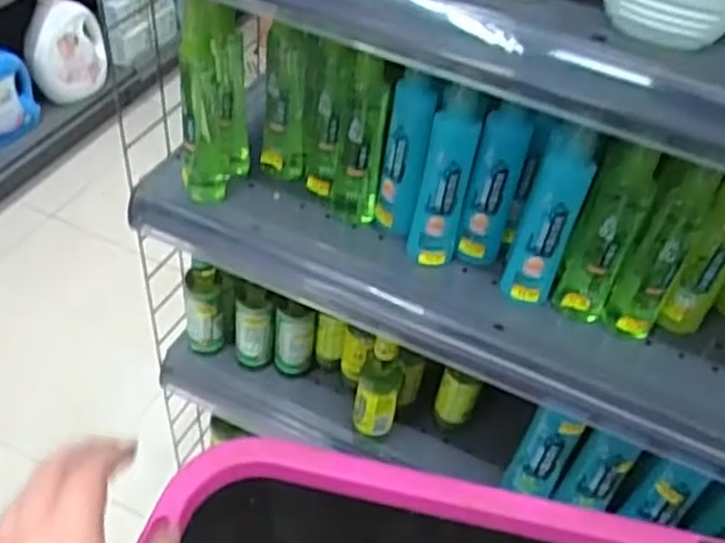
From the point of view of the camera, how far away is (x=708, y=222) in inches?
19.78

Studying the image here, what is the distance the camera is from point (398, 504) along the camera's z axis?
0.582 meters

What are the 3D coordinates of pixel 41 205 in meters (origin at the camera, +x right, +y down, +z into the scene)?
(-0.863, -0.177, 2.005)

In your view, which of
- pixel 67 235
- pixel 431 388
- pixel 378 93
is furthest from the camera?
pixel 67 235

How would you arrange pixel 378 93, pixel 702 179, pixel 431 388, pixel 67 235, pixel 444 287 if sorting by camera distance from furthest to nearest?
pixel 67 235 > pixel 431 388 > pixel 444 287 > pixel 378 93 > pixel 702 179

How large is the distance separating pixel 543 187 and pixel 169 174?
1.026ft

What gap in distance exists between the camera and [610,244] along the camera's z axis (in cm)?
51.4

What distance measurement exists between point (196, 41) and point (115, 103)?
1.749 metres

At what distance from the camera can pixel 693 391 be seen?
1.785 ft

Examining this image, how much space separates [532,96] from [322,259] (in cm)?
22.8

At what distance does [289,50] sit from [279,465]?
0.320 metres

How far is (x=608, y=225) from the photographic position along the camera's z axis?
506mm

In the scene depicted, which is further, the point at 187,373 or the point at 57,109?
the point at 57,109

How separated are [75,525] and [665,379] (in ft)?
1.358

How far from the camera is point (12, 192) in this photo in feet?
6.720

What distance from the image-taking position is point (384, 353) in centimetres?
65.7

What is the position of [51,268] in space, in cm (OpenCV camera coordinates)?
(-81.8, -0.7, 195.8)

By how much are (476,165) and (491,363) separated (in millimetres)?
166

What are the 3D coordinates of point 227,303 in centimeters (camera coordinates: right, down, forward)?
(-13.9, 3.2, 76.6)

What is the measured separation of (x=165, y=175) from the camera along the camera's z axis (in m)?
0.630

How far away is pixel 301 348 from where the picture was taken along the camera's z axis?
0.760 m

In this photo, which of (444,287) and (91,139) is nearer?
(444,287)

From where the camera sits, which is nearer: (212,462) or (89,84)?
(212,462)
